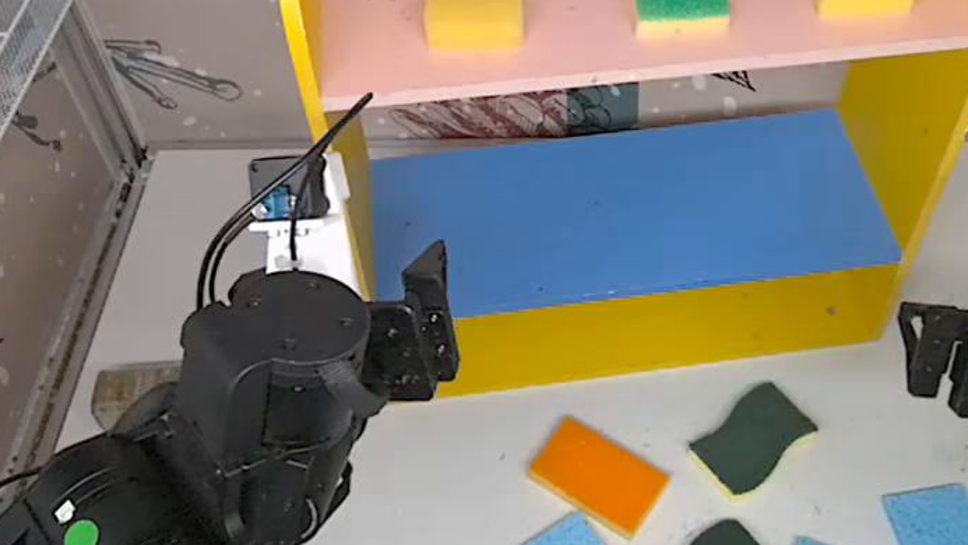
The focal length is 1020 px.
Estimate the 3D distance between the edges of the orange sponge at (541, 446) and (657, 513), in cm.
12.3
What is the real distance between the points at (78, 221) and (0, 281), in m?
0.188
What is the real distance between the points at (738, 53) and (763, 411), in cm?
39.8
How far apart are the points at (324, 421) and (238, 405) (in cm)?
4.0
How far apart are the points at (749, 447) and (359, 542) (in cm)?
37.0
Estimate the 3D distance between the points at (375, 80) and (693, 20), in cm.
23.0
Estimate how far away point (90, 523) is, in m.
0.404
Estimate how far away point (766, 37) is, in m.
0.744
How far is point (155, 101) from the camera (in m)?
1.226
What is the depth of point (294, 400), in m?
0.409
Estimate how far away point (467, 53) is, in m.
0.728
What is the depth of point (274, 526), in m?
0.453
